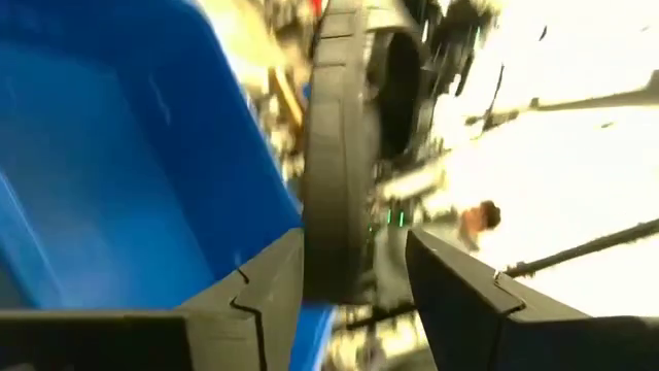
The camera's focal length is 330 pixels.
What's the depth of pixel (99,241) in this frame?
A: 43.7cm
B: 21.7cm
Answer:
A
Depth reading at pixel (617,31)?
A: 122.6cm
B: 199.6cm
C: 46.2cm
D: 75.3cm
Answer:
B
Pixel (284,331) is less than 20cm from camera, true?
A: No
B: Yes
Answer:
B
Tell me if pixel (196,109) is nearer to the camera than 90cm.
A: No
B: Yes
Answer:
B
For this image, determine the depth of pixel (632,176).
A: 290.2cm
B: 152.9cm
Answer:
A
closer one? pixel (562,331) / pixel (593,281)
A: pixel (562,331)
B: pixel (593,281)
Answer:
A
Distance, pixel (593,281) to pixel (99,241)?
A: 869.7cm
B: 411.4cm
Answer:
B
